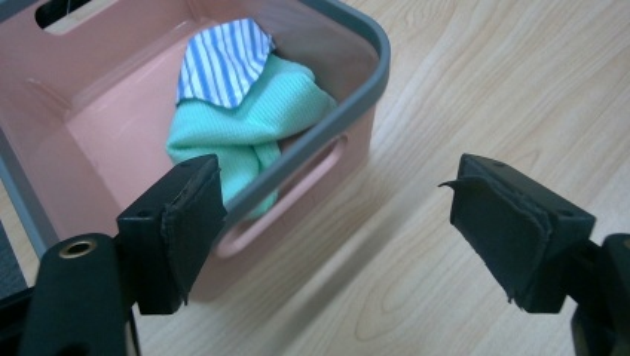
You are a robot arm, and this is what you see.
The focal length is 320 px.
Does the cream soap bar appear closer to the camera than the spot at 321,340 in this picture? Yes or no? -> I can't tell, because I don't see any cream soap bar.
Give the pixel coordinates of a mint-green cloth. -> 253,129
Find a blue-and-white striped cloth and give the pixel. -> 223,63
